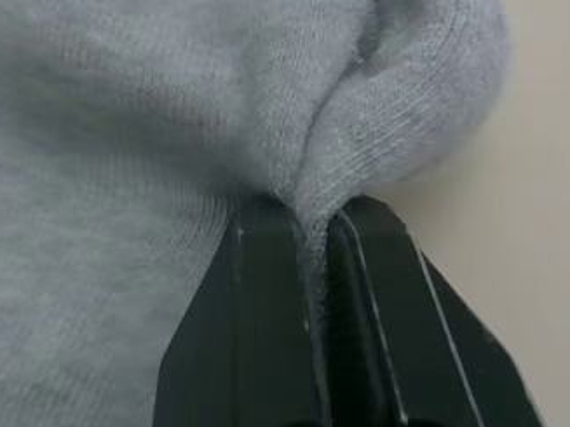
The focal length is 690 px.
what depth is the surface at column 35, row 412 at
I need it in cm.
8.2 centimetres
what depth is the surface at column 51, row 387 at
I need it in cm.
8.3 centimetres
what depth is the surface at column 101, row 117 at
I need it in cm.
9.7 centimetres
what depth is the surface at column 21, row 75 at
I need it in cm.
9.8 centimetres
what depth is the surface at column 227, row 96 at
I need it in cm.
9.3 centimetres
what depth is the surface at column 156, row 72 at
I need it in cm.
9.5 centimetres
